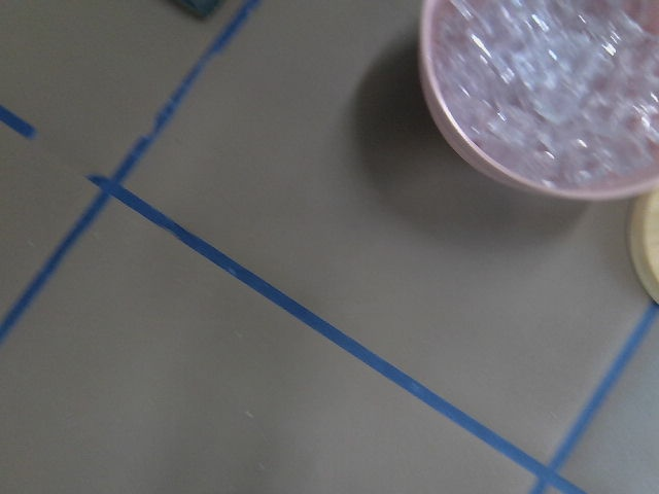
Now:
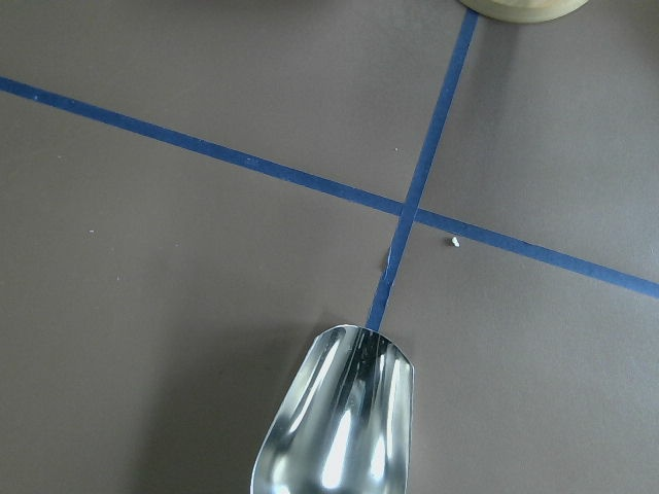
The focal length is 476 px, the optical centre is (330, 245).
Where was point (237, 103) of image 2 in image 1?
[418, 328]
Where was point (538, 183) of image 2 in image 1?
out of view
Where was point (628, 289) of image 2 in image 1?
out of view
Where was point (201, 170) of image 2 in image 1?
[368, 383]
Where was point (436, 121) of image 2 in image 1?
[593, 397]
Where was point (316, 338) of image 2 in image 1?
out of view
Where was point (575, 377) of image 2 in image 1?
out of view
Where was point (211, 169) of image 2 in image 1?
[378, 385]
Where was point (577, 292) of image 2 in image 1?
out of view
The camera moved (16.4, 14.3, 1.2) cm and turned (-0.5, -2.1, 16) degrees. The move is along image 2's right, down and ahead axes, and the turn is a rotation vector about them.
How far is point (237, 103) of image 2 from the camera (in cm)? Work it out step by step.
In image 1: (418, 328)
Lens distortion: small
Without the rotation = (418, 328) rotated by (0.5, 2.1, -16) degrees = (455, 294)
Parallax in x = 455 − 237 = 218 px
Pixels from centre = 455 − 330 = 125 px
Depth = (focal length × move right − pixels from centre × move ahead) ÷ parallax = (476 × 16.4 − 125 × 1.2) ÷ 218 = (7806.4 − 150) ÷ 218 = 7656.4 ÷ 218 = 35.1 cm
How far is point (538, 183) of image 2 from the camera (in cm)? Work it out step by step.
In image 1: out of view, so can't triangulate
Depth ≈ 34.5 cm
